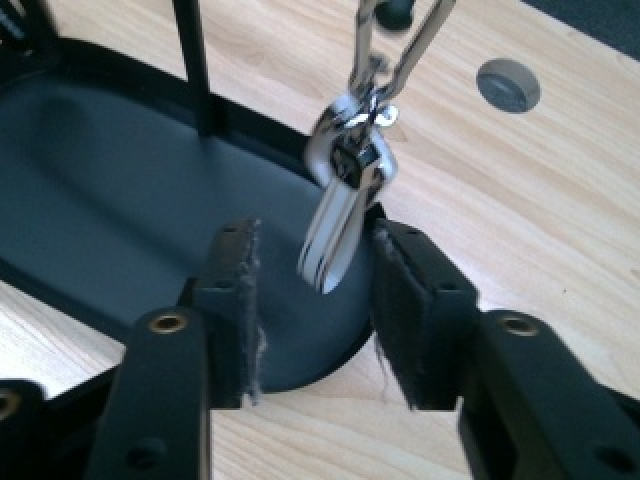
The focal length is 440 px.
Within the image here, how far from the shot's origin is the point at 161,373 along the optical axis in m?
0.060

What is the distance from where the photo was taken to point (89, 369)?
9.09 inches

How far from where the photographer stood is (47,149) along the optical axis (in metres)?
0.264

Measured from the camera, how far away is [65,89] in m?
0.279

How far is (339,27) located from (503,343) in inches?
12.57

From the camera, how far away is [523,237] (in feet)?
0.996

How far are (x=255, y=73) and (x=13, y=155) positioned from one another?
0.170 metres

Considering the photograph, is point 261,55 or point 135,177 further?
point 261,55

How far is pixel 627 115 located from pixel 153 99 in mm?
352

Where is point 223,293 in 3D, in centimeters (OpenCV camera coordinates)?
(-1.7, 0.9, 7.4)

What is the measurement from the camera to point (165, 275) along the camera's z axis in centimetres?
25.3

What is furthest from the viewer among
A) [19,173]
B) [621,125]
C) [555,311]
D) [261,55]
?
[621,125]

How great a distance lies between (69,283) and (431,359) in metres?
0.233

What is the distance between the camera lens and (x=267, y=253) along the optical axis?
267 mm

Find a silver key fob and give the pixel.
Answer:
[347, 201]

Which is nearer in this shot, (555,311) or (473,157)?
(555,311)

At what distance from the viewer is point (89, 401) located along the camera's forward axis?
64mm

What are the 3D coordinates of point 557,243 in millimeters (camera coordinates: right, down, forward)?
(158, 2, 306)
